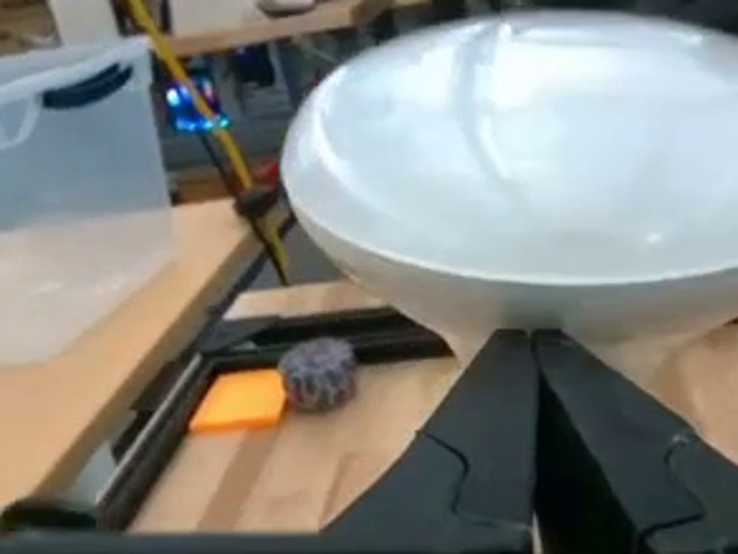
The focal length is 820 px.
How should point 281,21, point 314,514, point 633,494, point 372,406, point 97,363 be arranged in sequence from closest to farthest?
point 633,494 < point 314,514 < point 372,406 < point 97,363 < point 281,21

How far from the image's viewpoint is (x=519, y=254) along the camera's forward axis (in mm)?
111

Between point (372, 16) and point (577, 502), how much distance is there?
98.01 inches

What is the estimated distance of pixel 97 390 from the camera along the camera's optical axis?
765 mm

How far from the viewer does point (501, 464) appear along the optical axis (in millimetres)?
68

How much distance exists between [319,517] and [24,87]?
0.468 metres

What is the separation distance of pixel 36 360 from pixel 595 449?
0.848m

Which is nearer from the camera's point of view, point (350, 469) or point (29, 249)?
point (350, 469)

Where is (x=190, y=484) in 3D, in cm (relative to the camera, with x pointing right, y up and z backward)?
(-12.7, -15.0, -62.5)

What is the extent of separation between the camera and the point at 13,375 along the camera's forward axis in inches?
32.61

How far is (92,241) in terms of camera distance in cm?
88.5

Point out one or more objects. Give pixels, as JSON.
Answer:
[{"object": "globe", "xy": [567, 178]}]

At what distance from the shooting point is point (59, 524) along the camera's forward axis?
569 millimetres

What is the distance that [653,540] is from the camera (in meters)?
0.058

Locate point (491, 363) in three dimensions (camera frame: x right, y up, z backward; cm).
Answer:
(1.4, -1.0, -9.2)

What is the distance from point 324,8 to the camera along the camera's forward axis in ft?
7.653

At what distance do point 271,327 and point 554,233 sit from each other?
68.4cm

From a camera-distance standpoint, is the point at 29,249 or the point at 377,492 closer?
the point at 377,492
